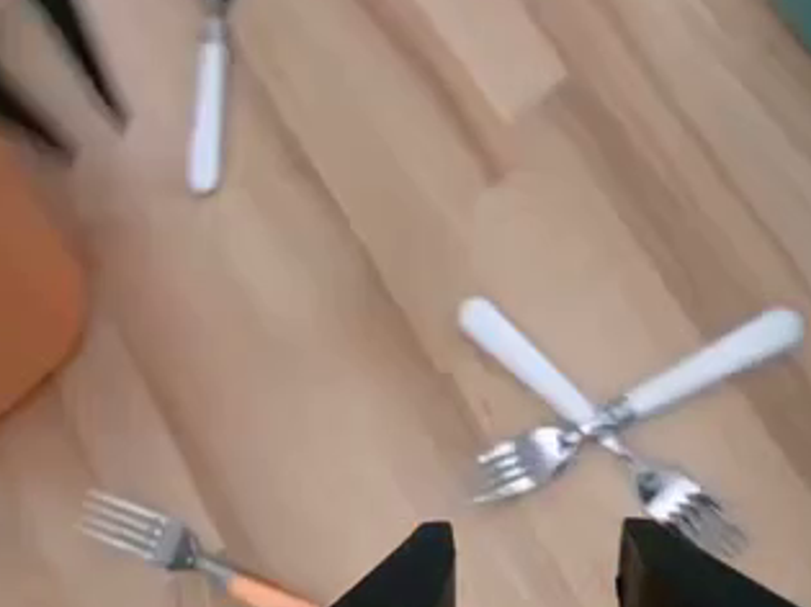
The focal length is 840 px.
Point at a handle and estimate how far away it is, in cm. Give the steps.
Position in the image: (487, 327)
Edges: (463, 303), (583, 423)
Apparent size = √((583 − 463)² + (423 − 303)²) = 170 px
Physical size ≈ 8.2 cm
Distance = focal length × physical size ÷ apparent size = 840 × 8.2 ÷ 170 = 40.5 cm
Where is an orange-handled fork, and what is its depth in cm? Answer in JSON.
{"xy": [122, 523], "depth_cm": 43.6}
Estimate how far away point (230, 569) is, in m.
0.415
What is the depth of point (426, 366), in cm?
41.0
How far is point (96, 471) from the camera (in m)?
0.445
